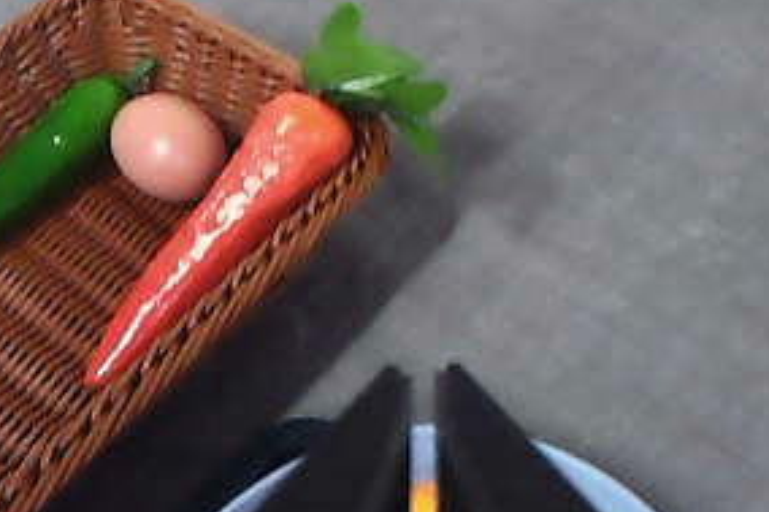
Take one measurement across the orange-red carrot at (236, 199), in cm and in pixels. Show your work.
Real size ≈ 12.0 cm
Edge pixels: (103, 333), (331, 105)
Size in the image = √((331 − 103)² + (333 − 105)²) = 322 px
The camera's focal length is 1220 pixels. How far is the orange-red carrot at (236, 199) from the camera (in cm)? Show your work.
Distance = focal length × real size / size in the image = 1220 × 12.0 / 322 = 45.5 cm
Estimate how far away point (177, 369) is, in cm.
42.4
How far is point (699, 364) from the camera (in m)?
0.478
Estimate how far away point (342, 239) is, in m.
0.533
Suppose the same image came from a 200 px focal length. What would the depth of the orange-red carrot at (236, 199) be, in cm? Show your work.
Distance = focal length × real size / size in the image = 200 × 12.0 / 322 = 7.5 cm
